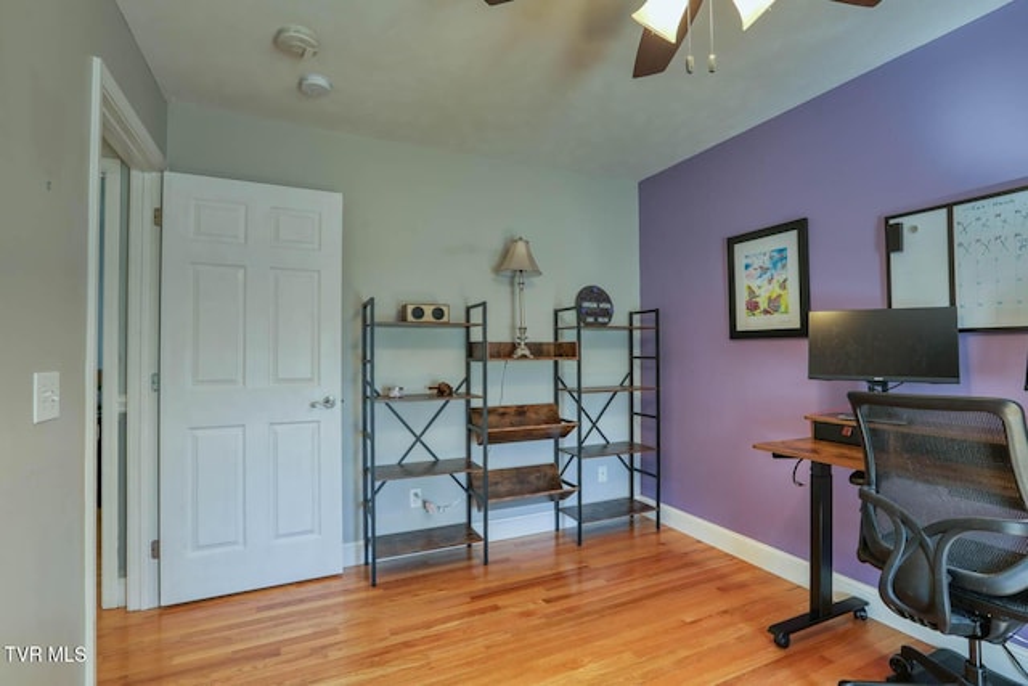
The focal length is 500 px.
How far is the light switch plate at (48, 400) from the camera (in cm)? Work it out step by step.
Edges: (46, 371), (46, 421)
Actual span: about 12.6 cm
Apparent span = 421 - 371 = 50 px
Distance from the camera = focal length * actual span / apparent span = 500 * 12.6 / 50 = 126.0 cm
